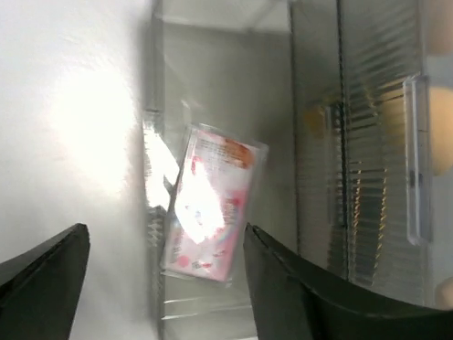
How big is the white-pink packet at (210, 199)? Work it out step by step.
Actual size ≈ 10.8 cm
Edge pixels: (189, 274), (229, 136)
Size in the image = √((229 - 189)² + (274 - 136)²) = 144 px
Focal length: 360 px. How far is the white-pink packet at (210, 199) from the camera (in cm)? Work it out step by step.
Distance = focal length × actual size / size in the image = 360 × 10.8 / 144 = 27.0 cm
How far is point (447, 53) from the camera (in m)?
0.18
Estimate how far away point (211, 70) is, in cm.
29.2
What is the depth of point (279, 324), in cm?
10.2
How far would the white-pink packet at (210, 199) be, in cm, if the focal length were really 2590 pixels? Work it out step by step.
Distance = focal length × actual size / size in the image = 2590 × 10.8 / 144 = 194.3 cm
